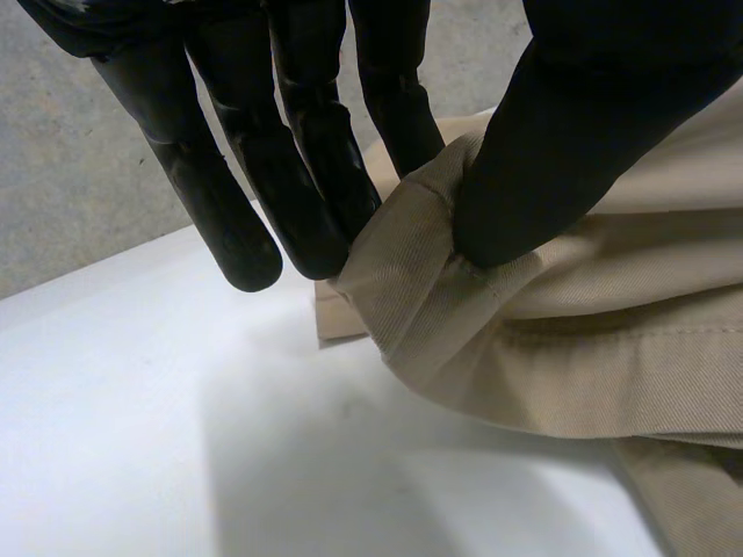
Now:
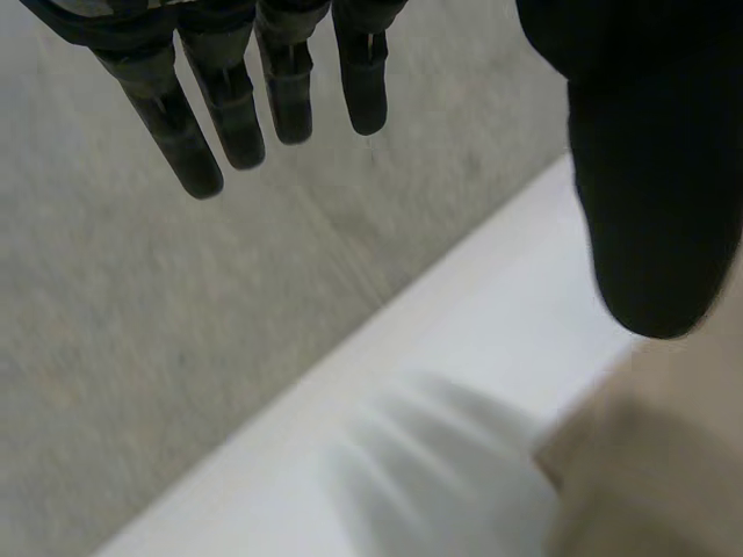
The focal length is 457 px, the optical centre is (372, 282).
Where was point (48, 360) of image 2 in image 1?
[31, 123]
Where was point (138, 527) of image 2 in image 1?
[82, 273]
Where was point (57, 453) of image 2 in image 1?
[26, 199]
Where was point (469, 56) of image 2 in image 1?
out of view
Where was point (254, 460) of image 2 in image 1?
[185, 245]
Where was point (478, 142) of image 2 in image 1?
[431, 70]
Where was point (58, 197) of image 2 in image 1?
out of view
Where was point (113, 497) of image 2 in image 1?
[64, 247]
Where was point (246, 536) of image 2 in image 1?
[173, 275]
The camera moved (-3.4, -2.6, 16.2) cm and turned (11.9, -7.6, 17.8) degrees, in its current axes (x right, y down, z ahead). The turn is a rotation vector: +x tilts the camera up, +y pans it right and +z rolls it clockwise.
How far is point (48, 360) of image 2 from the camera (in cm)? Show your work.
In image 1: (31, 123)
Lens distortion: small
With the camera's turn undone = (31, 123) rotated by (-11.9, 7.6, -17.8) degrees = (109, 320)
Parallax in x = 109 - 48 = 61 px
Pixels from centre = 109 - 372 = -263 px
Depth = (focal length × move right - pixels from centre × move ahead) / parallax = (457 × (-3.4) - (-263) × 16.2) / 61 = (-1553.8 - (-4260.6)) / 61 = 2706.8 / 61 = 44.4 cm
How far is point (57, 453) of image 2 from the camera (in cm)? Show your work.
In image 1: (26, 199)
Lens distortion: small
With the camera's turn undone = (26, 199) rotated by (-11.9, 7.6, -17.8) degrees = (117, 388)
Parallax in y = 388 - 453 = -65 px
Pixels from centre = 388 - 282 = 106 px
Depth = (focal length × move down - pixels from centre × move ahead) / parallax = (457 × (-2.6) - 106 × 16.2) / (-65) = (-1188.2 - 1717.2) / (-65) = -2905.4 / (-65) = 44.7 cm
